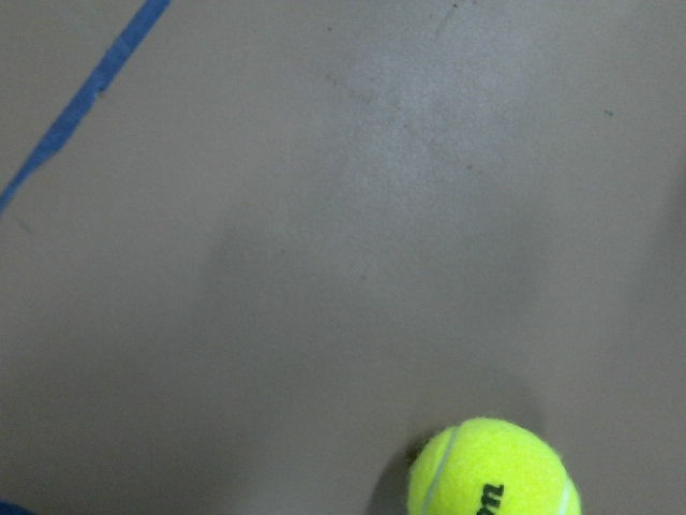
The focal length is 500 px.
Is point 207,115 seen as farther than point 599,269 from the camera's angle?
No

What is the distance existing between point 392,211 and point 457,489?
0.127 m

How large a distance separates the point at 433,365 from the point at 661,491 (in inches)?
5.42

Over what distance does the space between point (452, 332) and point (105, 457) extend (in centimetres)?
16.9

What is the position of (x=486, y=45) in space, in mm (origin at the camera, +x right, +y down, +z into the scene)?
(75, -111, 262)

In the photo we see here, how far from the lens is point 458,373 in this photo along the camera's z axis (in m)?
0.244

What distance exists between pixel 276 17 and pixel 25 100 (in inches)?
4.87

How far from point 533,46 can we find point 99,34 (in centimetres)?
22.0

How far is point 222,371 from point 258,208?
0.256ft

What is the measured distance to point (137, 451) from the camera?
0.220 m

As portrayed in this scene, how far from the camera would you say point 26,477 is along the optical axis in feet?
0.697

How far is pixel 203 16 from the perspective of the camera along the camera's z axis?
24.2cm

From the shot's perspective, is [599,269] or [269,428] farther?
[599,269]

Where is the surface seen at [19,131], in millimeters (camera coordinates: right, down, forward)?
(-148, -57, 225)

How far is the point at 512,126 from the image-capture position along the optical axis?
0.855 ft

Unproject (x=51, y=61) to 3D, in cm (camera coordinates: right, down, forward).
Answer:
(-13.6, -9.0, 23.0)

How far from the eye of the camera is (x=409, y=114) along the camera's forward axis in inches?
9.95

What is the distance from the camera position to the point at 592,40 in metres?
0.272

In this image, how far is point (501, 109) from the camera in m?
0.260

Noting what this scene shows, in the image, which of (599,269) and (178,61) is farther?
(599,269)

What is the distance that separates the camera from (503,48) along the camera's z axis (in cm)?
26.3
